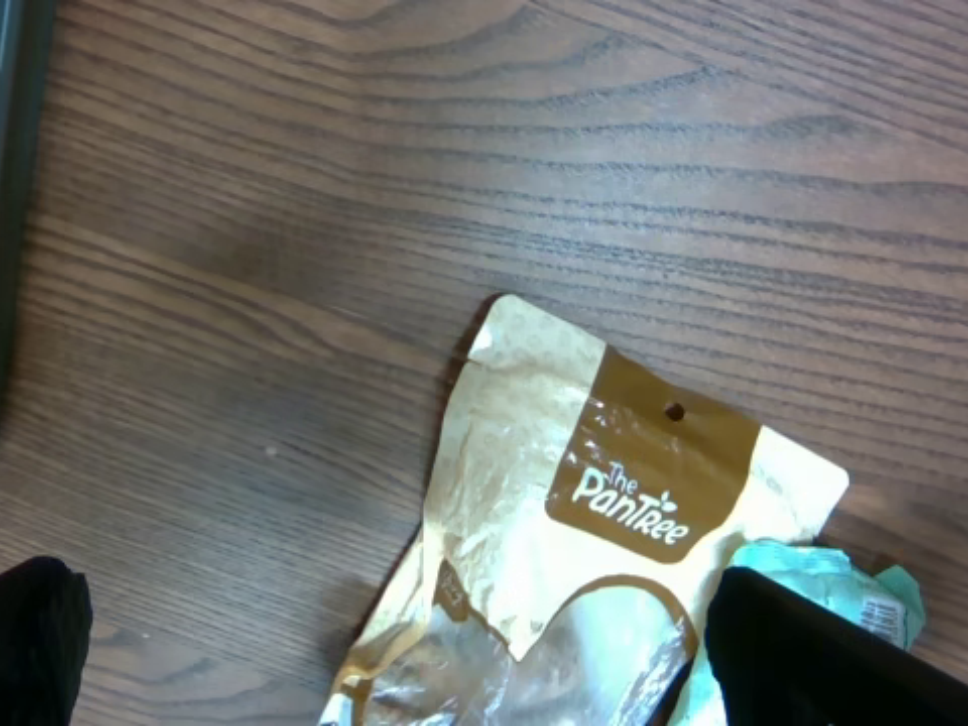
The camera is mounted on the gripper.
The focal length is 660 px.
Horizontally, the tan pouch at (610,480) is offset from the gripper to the right.
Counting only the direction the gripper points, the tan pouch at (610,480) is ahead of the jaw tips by 116 mm.
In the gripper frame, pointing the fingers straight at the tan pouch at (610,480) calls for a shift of 77 mm right and 64 mm down.
